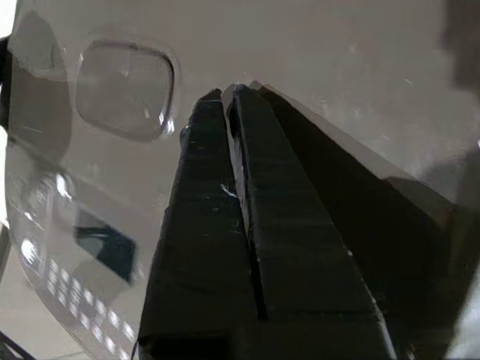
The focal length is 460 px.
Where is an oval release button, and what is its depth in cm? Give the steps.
Pixel: (125, 89)
Opposite edges: (120, 137), (129, 41)
Size in the image = √((129 − 120)² + (137 − 41)²) = 96 px
Actual size ≈ 4.2 cm
Distance from the camera = focal length × actual size / size in the image = 460 × 4.2 / 96 = 20.1 cm
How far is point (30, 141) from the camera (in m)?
0.255
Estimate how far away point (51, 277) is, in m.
0.234
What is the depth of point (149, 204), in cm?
18.1
